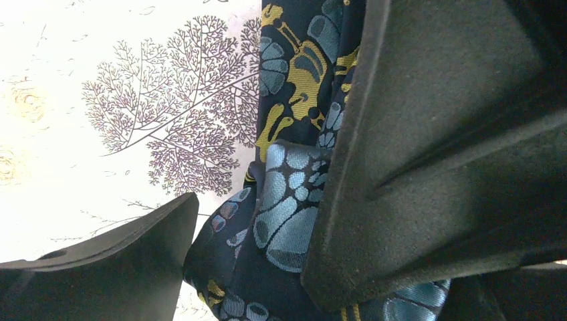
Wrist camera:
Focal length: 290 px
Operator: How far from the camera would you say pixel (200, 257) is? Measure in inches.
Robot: Depth: 4.2 inches.
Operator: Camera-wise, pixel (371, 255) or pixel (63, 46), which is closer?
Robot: Pixel (371, 255) sits closer.
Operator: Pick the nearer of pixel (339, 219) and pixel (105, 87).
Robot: Pixel (339, 219).
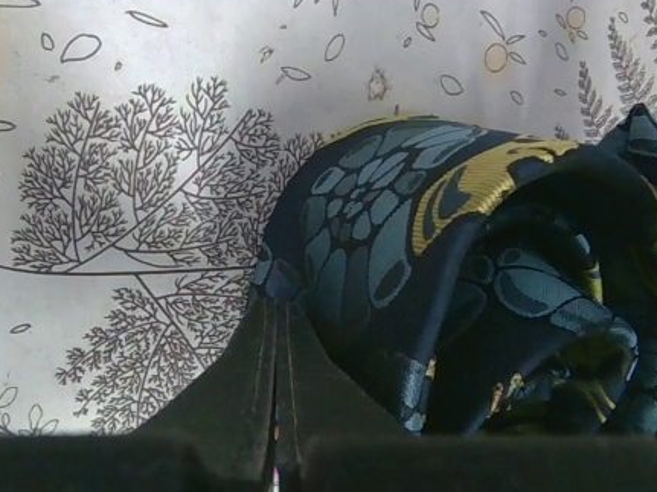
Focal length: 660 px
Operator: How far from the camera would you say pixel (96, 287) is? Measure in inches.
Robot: Depth: 5.5 inches.
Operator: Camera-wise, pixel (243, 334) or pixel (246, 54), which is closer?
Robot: Pixel (243, 334) sits closer.
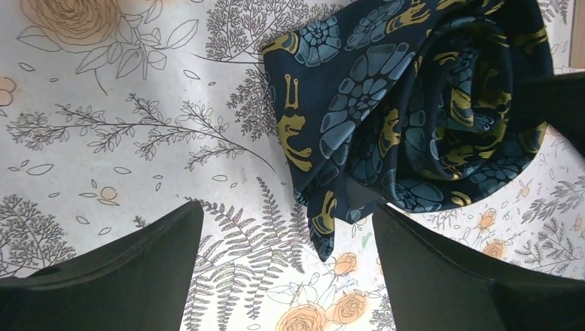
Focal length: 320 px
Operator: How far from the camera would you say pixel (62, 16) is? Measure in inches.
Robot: Depth: 5.8 inches.
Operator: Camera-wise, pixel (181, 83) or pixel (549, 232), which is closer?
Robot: Pixel (181, 83) sits closer.
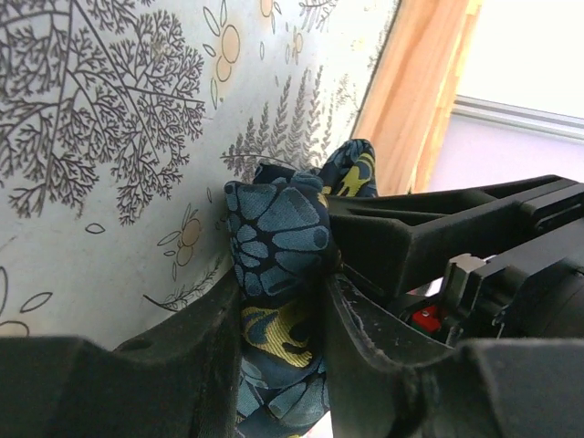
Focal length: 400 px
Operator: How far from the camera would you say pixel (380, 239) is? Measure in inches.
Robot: Depth: 4.5 inches.
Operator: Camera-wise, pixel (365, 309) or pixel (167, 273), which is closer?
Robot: Pixel (365, 309) sits closer.
